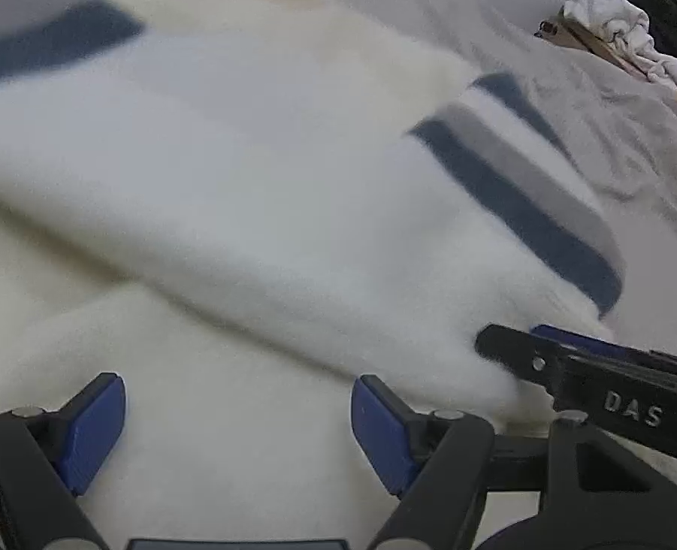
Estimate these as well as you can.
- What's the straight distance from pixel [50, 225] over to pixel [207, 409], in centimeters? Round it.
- ~8 centimeters.
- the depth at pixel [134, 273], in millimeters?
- ~184 millimeters.
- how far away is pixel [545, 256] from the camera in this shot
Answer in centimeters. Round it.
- ~29 centimeters.
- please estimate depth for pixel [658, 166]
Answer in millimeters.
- ~590 millimeters.
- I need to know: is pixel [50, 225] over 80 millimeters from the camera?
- Yes.
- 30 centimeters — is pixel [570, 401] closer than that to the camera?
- Yes.
